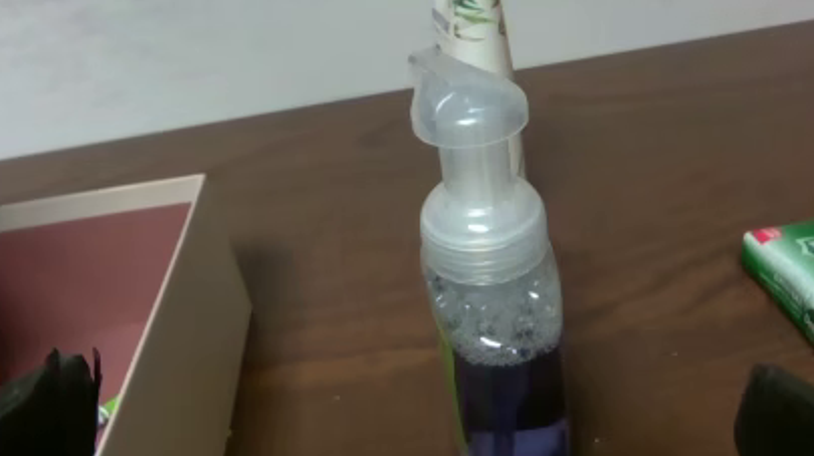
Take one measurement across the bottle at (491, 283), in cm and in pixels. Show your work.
Actual size ≈ 4.0 cm
Endpoints: (430, 295), (555, 272)
Apparent size = √((555 - 430)² + (295 - 272)²) = 127 px
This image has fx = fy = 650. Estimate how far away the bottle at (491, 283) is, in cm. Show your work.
Distance = focal length × actual size / apparent size = 650 × 4.0 / 127 = 20.5 cm
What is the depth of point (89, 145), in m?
0.60
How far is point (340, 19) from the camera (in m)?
0.56
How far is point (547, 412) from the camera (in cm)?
21.7
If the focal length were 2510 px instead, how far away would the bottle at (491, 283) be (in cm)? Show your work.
Distance = focal length × actual size / apparent size = 2510 × 4.0 / 127 = 79.1 cm
